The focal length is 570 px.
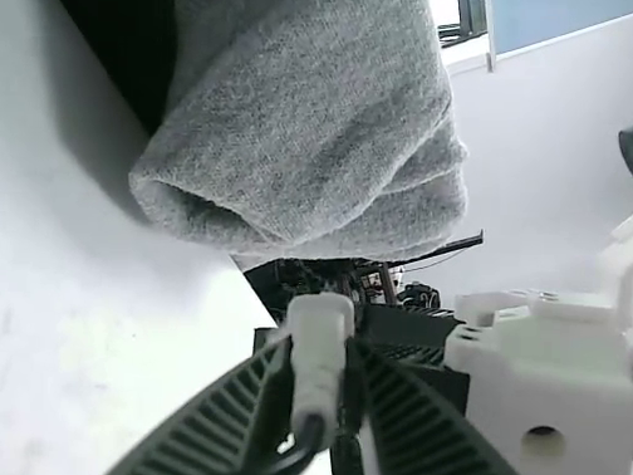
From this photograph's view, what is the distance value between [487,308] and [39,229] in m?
0.239

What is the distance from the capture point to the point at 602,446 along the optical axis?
127 mm

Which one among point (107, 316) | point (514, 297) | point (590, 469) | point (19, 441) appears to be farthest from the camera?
point (107, 316)

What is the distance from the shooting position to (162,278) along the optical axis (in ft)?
1.407

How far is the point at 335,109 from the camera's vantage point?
1.233ft

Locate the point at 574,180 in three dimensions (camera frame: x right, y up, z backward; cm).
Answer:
(127.2, 28.2, -275.8)

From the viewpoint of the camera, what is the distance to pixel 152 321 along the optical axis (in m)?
0.394

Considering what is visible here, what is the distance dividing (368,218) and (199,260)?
158 millimetres

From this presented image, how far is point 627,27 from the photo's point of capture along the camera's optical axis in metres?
2.341

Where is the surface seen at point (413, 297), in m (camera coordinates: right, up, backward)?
(0.429, -0.263, -2.485)

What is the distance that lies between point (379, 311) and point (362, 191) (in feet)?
0.629

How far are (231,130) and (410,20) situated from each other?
0.136 metres

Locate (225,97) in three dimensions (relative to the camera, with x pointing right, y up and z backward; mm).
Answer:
(-56, 86, -352)

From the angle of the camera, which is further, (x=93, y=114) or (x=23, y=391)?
(x=93, y=114)

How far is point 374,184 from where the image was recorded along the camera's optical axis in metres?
0.401

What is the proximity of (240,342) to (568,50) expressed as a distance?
2370mm

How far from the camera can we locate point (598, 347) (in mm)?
137

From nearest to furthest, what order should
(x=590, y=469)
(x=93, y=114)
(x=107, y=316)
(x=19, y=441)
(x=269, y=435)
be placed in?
(x=269, y=435)
(x=590, y=469)
(x=19, y=441)
(x=107, y=316)
(x=93, y=114)

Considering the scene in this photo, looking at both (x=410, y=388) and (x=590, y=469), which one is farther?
(x=590, y=469)

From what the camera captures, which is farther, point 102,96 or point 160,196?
point 102,96

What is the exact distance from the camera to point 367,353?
0.405 ft

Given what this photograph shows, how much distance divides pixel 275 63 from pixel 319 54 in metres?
0.029

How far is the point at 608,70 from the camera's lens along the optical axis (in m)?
2.450
